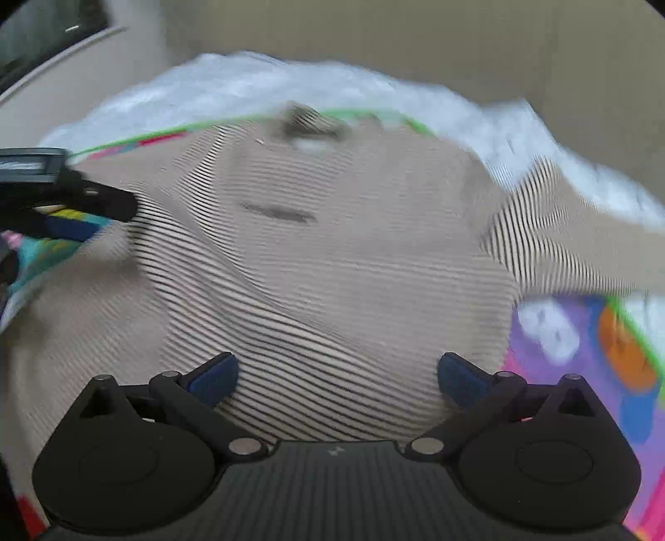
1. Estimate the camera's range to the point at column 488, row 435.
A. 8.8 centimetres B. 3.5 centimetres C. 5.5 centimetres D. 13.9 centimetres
C. 5.5 centimetres
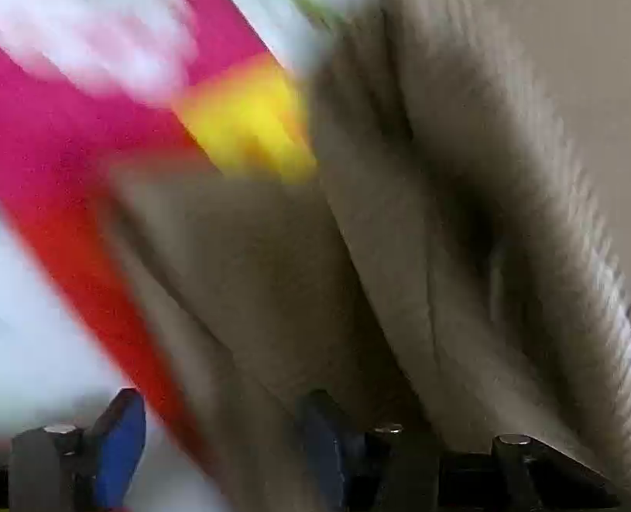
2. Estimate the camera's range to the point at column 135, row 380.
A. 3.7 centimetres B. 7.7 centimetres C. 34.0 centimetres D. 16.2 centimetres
D. 16.2 centimetres
